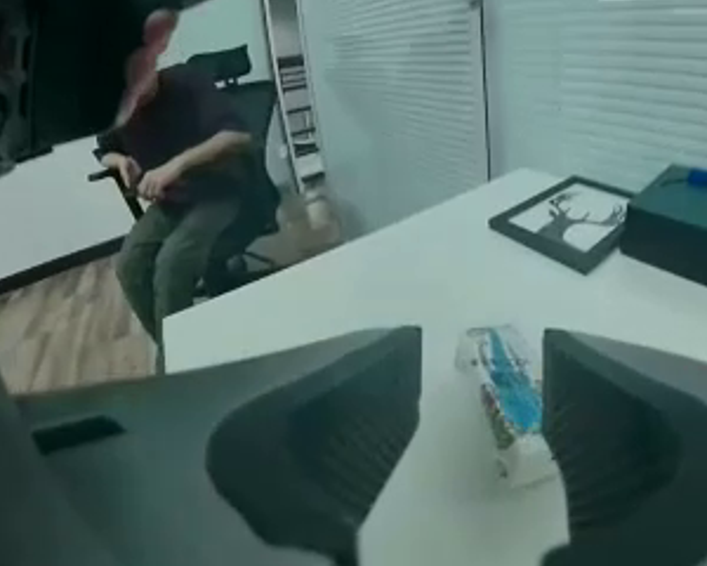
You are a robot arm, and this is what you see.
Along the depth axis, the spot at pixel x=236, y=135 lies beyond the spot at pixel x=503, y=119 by 53.6 centimeters.
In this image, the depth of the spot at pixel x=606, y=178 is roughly 42.6 centimeters.
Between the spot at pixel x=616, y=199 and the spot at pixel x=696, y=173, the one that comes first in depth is the spot at pixel x=696, y=173.
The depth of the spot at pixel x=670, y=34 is 23.2 centimeters.
